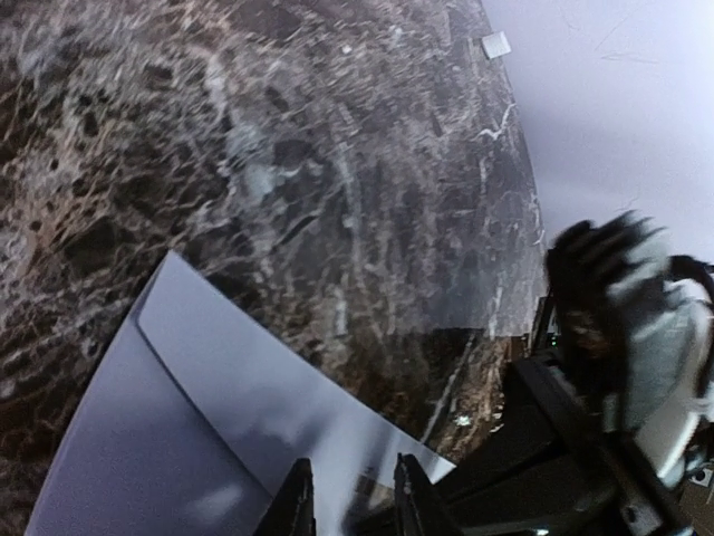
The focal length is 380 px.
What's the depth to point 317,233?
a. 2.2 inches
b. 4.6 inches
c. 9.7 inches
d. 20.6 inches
b
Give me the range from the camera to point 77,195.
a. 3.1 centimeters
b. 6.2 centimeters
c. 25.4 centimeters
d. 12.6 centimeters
b
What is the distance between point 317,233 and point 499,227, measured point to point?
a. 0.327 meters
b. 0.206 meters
b
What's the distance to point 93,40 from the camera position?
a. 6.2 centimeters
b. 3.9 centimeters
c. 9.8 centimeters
a
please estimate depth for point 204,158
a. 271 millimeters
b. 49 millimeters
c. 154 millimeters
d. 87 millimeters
d
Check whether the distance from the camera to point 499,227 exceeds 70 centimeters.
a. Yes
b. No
b
